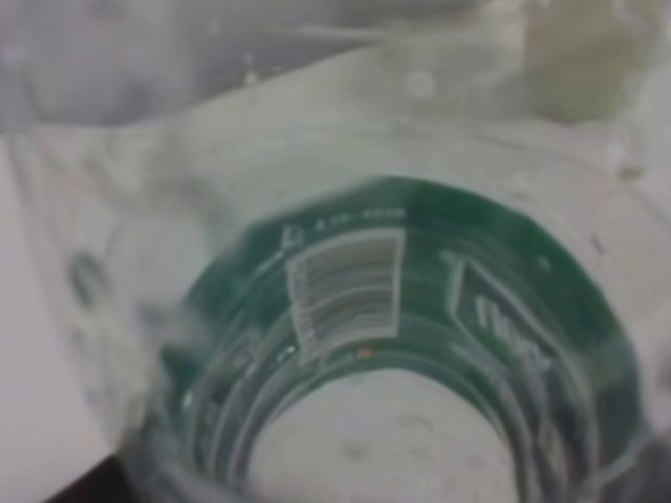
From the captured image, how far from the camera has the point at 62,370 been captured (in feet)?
0.471

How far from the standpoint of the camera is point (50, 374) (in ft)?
0.468

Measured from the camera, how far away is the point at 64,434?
0.130m

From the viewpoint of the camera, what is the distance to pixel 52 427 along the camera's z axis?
0.432 ft

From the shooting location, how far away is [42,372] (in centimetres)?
14.3

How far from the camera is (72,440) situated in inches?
5.06

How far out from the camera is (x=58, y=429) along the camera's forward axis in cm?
13.1
